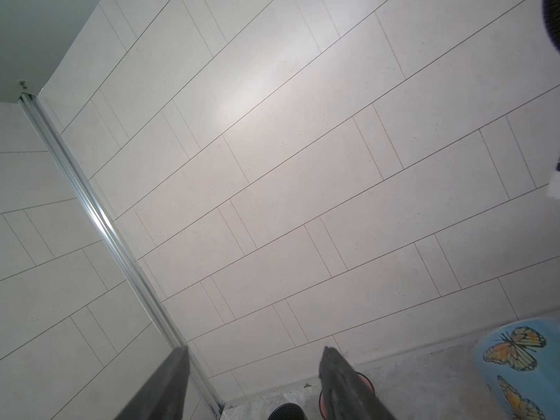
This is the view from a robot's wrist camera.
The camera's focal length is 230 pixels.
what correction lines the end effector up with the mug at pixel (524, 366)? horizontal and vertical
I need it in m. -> right by 0.213, then down by 0.086
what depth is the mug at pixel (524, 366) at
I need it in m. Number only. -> 0.182
